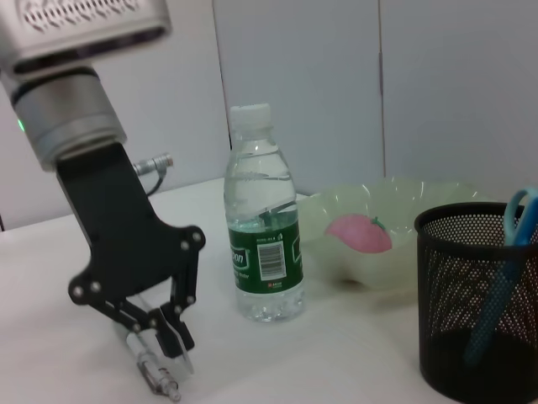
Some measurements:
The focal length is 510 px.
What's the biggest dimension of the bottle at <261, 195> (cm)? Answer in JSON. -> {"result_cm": 17.9}
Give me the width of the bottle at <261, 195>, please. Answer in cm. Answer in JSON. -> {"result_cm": 5.7}
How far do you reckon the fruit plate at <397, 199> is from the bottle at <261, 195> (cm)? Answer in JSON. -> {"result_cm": 24.2}
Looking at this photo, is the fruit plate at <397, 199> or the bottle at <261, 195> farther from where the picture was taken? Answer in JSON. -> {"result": "fruit plate"}
